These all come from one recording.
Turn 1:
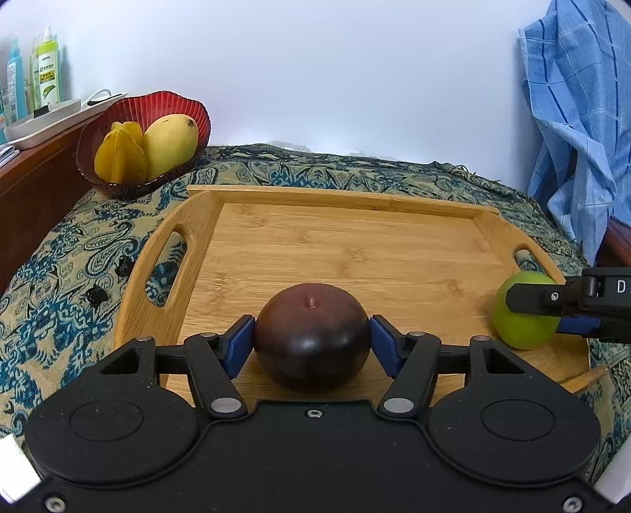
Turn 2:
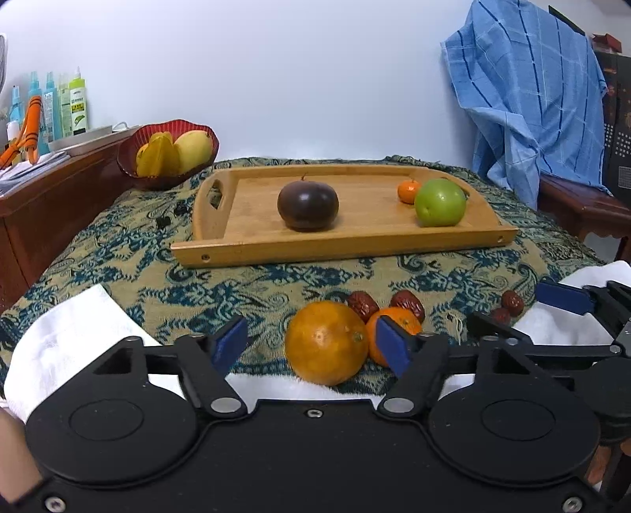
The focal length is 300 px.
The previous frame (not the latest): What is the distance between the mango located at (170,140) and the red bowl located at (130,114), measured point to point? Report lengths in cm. 18.1
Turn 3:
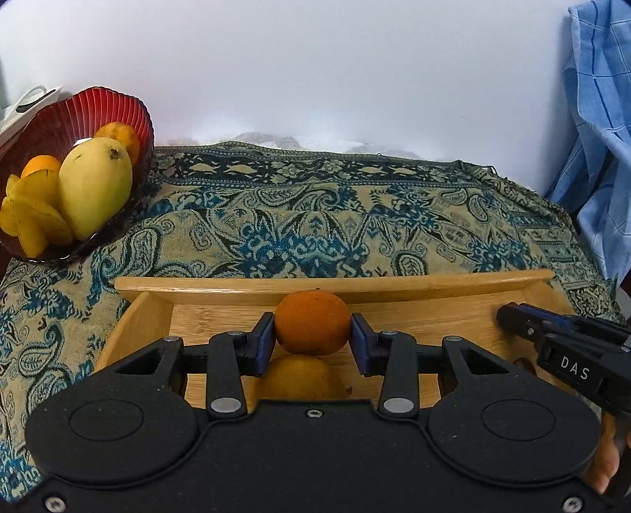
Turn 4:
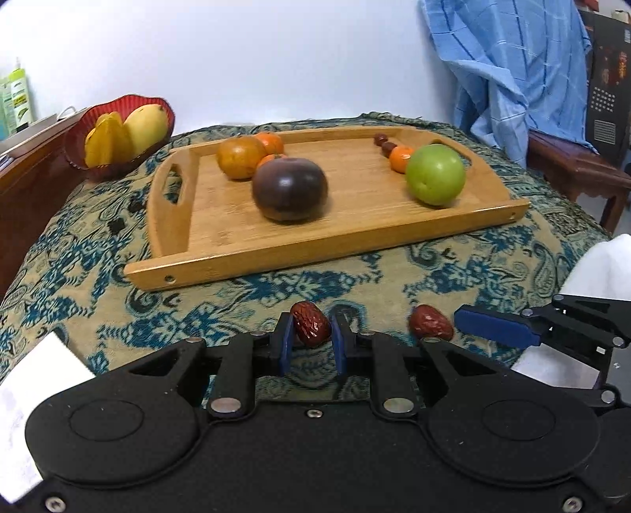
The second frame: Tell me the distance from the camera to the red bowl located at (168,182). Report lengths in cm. 49.0
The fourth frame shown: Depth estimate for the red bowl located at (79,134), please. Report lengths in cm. 38.6
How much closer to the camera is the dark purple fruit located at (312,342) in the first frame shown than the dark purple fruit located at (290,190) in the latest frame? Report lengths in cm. 9.8
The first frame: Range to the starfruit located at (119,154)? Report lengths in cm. 29.0
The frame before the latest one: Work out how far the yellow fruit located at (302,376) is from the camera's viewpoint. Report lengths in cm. 11.9
